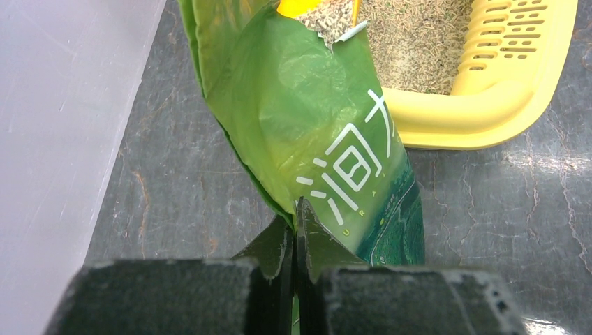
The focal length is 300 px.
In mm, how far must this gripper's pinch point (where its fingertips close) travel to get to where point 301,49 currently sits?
78

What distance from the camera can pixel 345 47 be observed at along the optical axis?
0.524ft

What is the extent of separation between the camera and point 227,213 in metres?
0.435

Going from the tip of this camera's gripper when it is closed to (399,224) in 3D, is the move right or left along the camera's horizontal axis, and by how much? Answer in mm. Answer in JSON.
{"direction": "right", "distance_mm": 76}

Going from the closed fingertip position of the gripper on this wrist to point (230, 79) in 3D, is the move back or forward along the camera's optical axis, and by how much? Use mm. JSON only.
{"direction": "back", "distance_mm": 34}

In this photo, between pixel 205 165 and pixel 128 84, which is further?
pixel 128 84

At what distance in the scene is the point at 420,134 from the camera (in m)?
0.271

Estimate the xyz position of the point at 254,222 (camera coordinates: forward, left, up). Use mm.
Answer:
(415, 64, -74)

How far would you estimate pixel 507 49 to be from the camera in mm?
258

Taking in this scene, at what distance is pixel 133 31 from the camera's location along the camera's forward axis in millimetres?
579

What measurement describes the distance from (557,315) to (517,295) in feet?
0.104

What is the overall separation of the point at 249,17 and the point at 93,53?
54.1cm

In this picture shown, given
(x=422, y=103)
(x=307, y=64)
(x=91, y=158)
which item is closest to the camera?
(x=307, y=64)

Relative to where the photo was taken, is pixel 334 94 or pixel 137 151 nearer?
pixel 334 94

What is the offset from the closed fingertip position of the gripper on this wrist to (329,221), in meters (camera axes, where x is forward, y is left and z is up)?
(0.007, -0.017, -0.009)

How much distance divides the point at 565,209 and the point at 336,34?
0.290 meters

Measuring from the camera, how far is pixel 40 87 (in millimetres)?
461

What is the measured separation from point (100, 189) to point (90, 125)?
0.118 metres

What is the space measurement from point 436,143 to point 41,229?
1.935ft

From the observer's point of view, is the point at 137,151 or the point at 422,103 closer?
the point at 422,103

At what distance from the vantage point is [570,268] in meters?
0.276

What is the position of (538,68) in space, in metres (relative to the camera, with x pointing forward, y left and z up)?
(0.242, -0.193, 0.081)

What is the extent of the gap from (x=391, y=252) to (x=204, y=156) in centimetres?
35.0

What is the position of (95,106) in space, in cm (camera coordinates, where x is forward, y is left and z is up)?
(53.2, 36.6, 11.0)

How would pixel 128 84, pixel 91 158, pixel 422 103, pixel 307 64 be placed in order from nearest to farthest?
1. pixel 307 64
2. pixel 422 103
3. pixel 91 158
4. pixel 128 84

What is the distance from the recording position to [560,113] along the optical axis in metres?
0.307

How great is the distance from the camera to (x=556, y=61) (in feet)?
0.798
